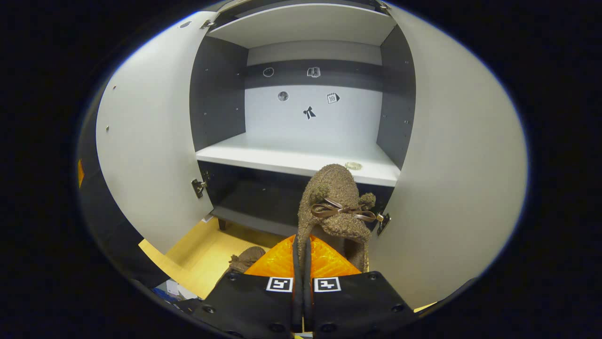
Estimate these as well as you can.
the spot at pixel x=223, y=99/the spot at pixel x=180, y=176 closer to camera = spot at pixel x=180, y=176
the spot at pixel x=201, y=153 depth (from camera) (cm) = 32.7
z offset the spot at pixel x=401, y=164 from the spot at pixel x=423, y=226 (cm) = 12.2
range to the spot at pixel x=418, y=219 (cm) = 14.7
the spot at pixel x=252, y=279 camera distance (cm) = 6.0
